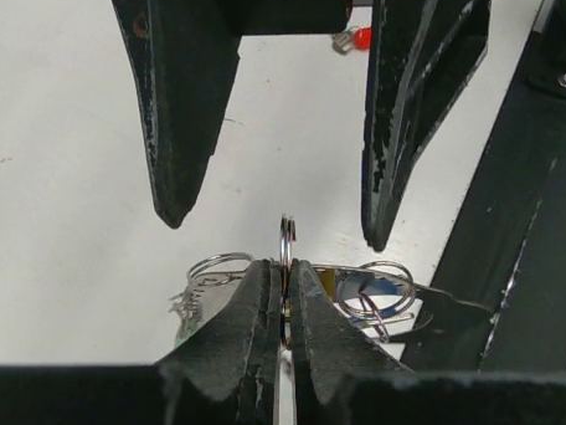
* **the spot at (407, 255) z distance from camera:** 47 centimeters
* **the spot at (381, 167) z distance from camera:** 13 centimeters
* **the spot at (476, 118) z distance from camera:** 50 centimeters
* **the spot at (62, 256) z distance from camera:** 48 centimeters
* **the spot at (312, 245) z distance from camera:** 47 centimeters
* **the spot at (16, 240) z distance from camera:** 49 centimeters
